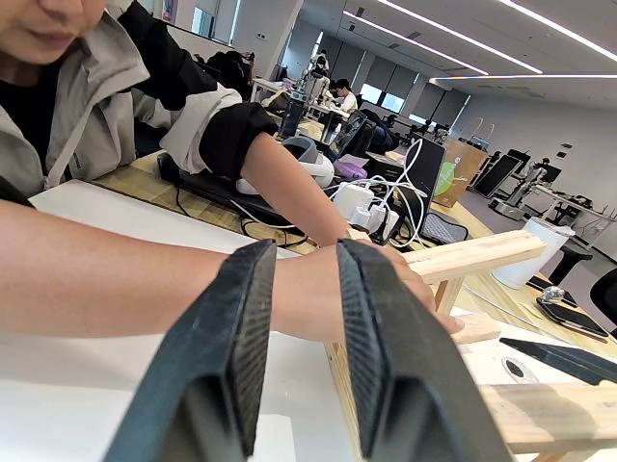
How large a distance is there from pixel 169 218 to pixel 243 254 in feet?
1.483

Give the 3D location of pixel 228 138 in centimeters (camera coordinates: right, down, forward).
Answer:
(-11.4, -14.6, 42.7)

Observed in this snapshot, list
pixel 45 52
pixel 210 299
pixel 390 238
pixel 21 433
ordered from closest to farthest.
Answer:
1. pixel 210 299
2. pixel 21 433
3. pixel 45 52
4. pixel 390 238

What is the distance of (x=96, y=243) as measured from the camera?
20.8cm

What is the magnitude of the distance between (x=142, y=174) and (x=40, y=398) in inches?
18.35

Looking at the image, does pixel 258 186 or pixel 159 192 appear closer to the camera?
pixel 258 186

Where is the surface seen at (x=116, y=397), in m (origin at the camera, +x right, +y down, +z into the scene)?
(-0.156, 0.132, 0.240)

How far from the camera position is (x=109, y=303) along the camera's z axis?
20.1cm

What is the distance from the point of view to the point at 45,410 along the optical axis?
21.6cm

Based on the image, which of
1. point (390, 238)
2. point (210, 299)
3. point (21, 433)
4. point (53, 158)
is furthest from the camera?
point (390, 238)

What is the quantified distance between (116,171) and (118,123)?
4.54 inches

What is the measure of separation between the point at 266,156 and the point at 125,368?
30.1cm

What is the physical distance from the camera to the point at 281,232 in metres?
0.585

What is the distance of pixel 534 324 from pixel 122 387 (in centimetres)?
73.8

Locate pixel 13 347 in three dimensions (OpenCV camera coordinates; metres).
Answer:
(-0.248, 0.093, 0.243)

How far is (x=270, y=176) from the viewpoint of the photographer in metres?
0.417

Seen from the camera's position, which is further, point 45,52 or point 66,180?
point 66,180

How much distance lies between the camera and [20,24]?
250mm

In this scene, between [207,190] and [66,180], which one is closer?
[66,180]

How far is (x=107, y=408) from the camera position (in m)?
0.232

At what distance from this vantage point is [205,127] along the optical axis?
440mm

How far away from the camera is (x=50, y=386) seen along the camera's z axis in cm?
23.0

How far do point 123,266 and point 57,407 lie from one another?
0.126m
